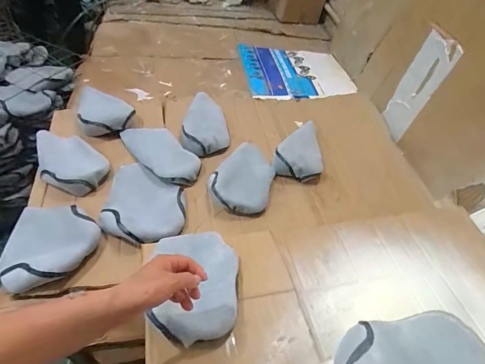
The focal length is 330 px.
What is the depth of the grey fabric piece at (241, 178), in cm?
96.6
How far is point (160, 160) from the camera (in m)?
0.953
